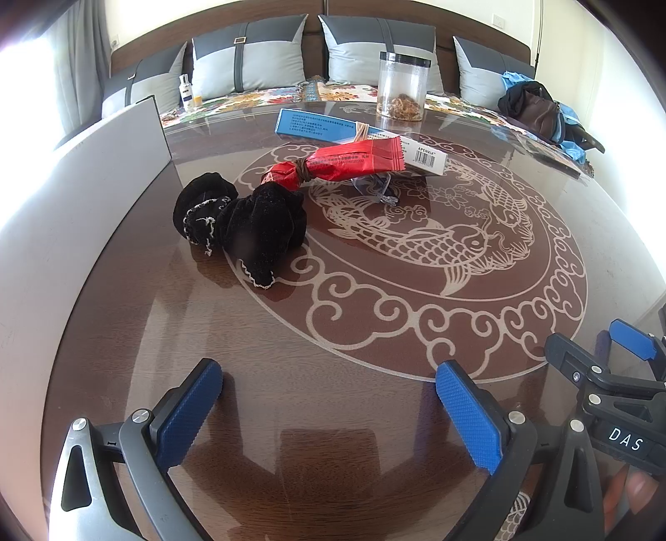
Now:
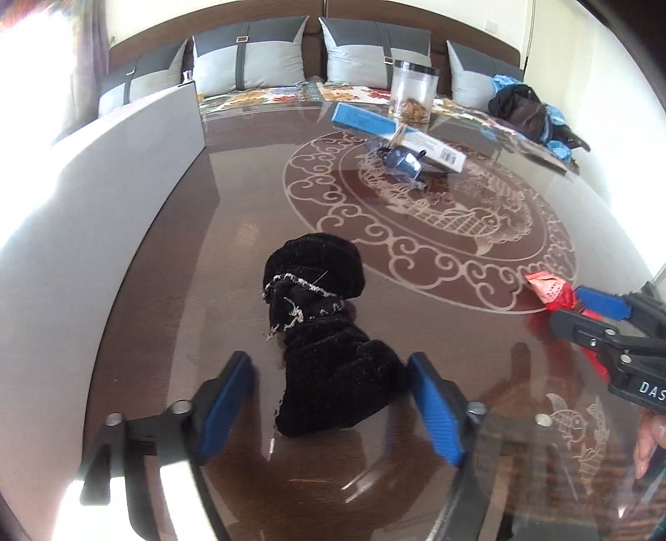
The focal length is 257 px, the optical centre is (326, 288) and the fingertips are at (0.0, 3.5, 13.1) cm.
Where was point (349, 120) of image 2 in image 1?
[294, 127]
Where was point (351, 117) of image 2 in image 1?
[299, 123]
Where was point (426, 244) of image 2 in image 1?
[368, 282]
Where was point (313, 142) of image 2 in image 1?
[274, 150]
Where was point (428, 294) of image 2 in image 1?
[351, 357]
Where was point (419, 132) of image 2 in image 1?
[389, 132]
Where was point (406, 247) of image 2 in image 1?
[337, 288]
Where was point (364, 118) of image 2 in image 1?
[314, 123]
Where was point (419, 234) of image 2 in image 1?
[362, 269]
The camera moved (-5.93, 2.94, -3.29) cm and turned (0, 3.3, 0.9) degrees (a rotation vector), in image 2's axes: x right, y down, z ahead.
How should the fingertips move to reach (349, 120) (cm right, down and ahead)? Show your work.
Same point in image 1: (294, 127)
Lens distortion: too large to triangulate
Depth by eye ≈ 20.0 cm
Right of the camera ≈ 2.1 cm
Down from the camera ≈ -15.5 cm
From the fingertips = (right, down, depth) - fingertips = (2.1, -15.5, 20.0) - (0.0, 3.5, 13.1) = (2.1, -19.0, 6.9) cm
Would the fingertips close on that exact spot? no
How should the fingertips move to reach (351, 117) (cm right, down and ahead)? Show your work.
Same point in image 1: (299, 123)
Lens distortion: too large to triangulate
Depth by eye ≈ 19.9 cm
Right of the camera ≈ 2.4 cm
Down from the camera ≈ -15.8 cm
From the fingertips = (right, down, depth) - fingertips = (2.4, -15.8, 19.9) - (0.0, 3.5, 13.1) = (2.4, -19.3, 6.8) cm
Would the fingertips close on that exact spot? no
